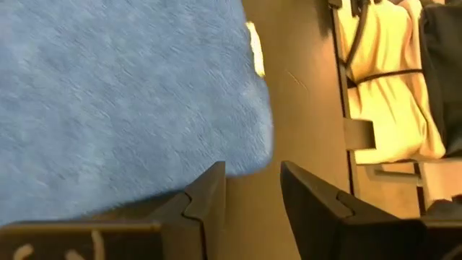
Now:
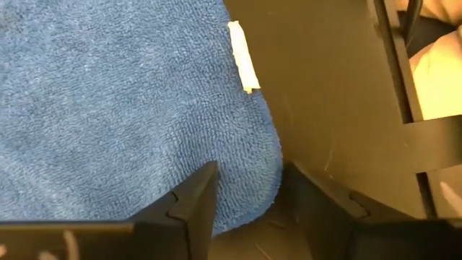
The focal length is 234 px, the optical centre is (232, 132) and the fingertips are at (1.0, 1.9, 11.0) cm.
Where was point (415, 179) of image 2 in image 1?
[344, 153]
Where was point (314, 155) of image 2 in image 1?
[290, 128]
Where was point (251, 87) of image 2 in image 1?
[258, 71]
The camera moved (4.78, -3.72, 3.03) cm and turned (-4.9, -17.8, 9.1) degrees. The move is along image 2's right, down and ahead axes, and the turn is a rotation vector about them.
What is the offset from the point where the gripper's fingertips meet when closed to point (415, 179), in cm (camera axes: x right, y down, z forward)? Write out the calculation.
Same point in image 1: (344, 153)
Lens distortion: small
With the camera's turn undone = (344, 153) rotated by (4.9, 17.8, -9.1) degrees = (454, 106)
Shift in y = 106 - 179 = -73 px
Pixels from centre = 106 - 132 = -26 px
Depth = (focal length × move down - pixels from centre × move ahead) / shift = (234 × (-3.72) - (-26) × 3.03) / (-73) = (-870.48 - (-78.78)) / (-73) = -791.7 / (-73) = 10.8 cm
Right of the camera = (x - centre x) × depth / focal length = (415 - 232) × 10.8 / 234 = 8.4 cm
Down from the camera = (y - centre y) × depth / focal length = (179 - 132) × 10.8 / 234 = 2.2 cm
Offset = (right, down, depth) - fingertips = (8.4, 2.2, 10.8) - (1.0, 1.9, 11.0) = (7.4, 0.3, -0.2) cm
Between the fingers? no
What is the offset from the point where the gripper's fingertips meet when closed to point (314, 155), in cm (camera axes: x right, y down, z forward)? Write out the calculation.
Same point in image 1: (290, 128)
Lens distortion: small
With the camera's turn undone = (290, 128) rotated by (4.9, 17.8, -9.1) degrees = (374, 89)
Shift in y = 89 - 155 = -66 px
Pixels from centre = 89 - 132 = -43 px
Depth = (focal length × move down - pixels from centre × move ahead) / shift = (234 × (-3.72) - (-43) × 3.03) / (-66) = (-870.48 - (-130.29)) / (-66) = -740.19 / (-66) = 11.2 cm
Right of the camera = (x - centre x) × depth / focal length = (314 - 232) × 11.2 / 234 = 3.9 cm
Down from the camera = (y - centre y) × depth / focal length = (155 - 132) × 11.2 / 234 = 1.1 cm
Offset = (right, down, depth) - fingertips = (3.9, 1.1, 11.2) - (1.0, 1.9, 11.0) = (2.9, -0.8, 0.2) cm
Between the fingers? maybe
